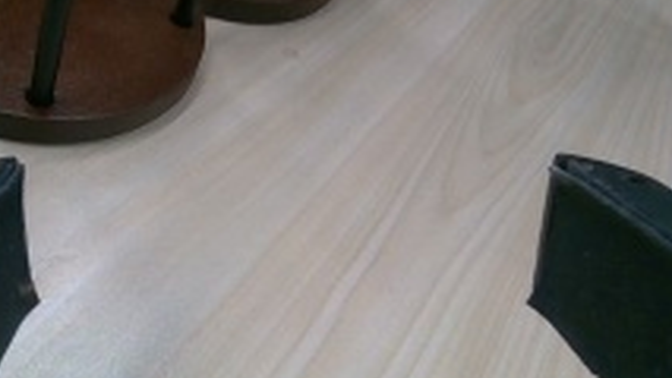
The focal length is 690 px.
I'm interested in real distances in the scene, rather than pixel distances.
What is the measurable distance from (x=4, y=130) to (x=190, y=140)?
0.187 ft

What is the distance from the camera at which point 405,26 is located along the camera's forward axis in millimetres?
307

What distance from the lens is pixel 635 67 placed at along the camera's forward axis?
0.368m

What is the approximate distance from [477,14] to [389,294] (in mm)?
182

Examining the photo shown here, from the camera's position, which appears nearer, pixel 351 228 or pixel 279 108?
pixel 351 228

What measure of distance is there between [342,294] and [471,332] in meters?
0.041

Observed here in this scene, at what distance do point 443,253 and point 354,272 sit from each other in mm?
35

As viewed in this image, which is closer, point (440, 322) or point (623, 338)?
point (623, 338)

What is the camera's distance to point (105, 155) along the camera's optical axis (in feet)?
0.640

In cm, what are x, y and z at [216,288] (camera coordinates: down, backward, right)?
(2.7, -18.4, -3.3)

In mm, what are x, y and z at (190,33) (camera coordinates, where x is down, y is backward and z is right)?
(-54, -228, -50)

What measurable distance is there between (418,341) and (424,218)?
4.7 centimetres

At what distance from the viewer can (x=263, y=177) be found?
0.710ft

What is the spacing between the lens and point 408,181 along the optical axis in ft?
0.799

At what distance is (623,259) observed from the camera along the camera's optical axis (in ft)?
0.247

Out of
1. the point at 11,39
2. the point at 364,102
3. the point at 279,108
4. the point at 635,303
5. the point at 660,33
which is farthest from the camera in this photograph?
the point at 660,33

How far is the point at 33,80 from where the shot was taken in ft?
0.577

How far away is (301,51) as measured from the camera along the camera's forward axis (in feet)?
0.870

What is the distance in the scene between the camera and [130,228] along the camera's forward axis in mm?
184

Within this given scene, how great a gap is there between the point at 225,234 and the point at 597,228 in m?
0.132

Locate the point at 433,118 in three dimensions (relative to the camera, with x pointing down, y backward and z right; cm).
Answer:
(-2.8, -27.3, 3.6)

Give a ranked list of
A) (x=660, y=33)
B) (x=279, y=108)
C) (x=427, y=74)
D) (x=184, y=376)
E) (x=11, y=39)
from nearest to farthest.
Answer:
1. (x=184, y=376)
2. (x=11, y=39)
3. (x=279, y=108)
4. (x=427, y=74)
5. (x=660, y=33)

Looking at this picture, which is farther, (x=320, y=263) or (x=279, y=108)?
(x=279, y=108)
